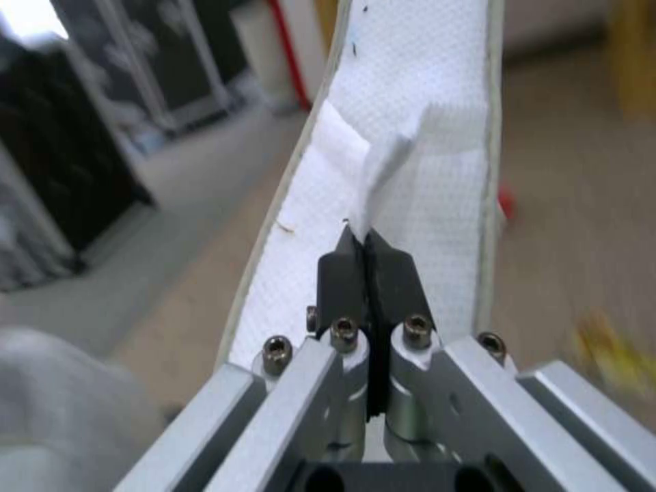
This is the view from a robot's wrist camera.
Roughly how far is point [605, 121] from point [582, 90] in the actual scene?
The distance is about 0.17m.
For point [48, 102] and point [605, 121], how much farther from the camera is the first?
Point [48, 102] is 0.63m farther back.
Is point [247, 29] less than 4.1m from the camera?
Yes.
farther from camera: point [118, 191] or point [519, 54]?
It would be point [118, 191].
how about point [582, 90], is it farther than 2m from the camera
No.
